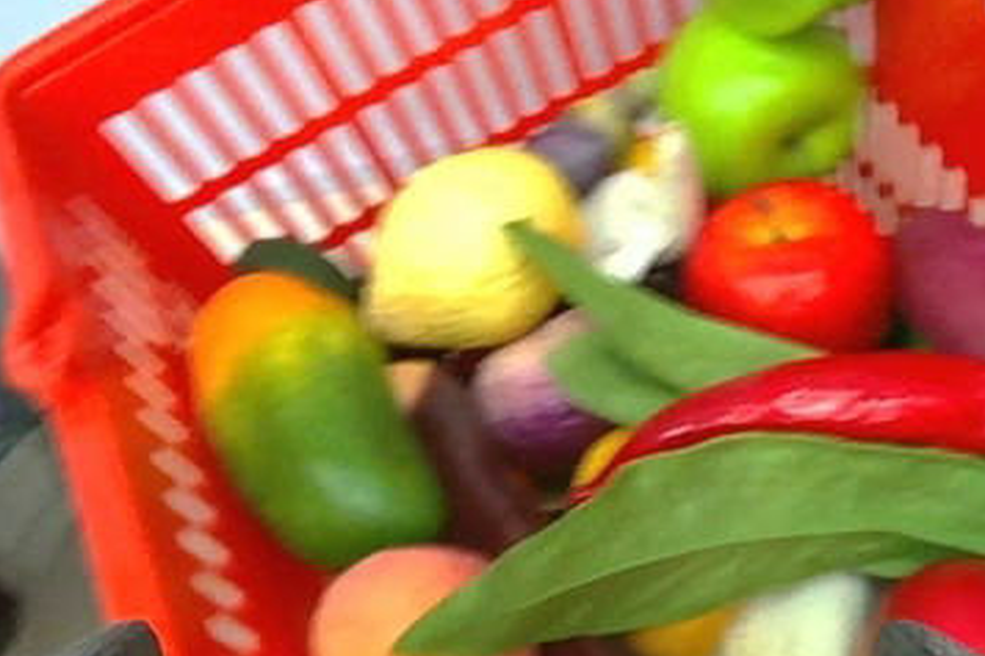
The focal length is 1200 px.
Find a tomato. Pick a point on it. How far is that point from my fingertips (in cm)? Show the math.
Where the fingertips would meet: at (516, 639), depth ≈ 14.9 cm
Tomato: at (787, 264), depth ≈ 42.0 cm
Forward = object depth − fingertip depth = 42.0 − 14.9 = 27.1 cm
Right of the fingertips ≈ 8.8 cm
Down from the fingertips ≈ -9.4 cm
Straight-line distance = √(forward² + right² + down²) = √(27.1² + 8.8² + (-9.4)²) = 30.0 cm
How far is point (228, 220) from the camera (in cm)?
47.3
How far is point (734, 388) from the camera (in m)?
0.364
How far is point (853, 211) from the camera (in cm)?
42.9
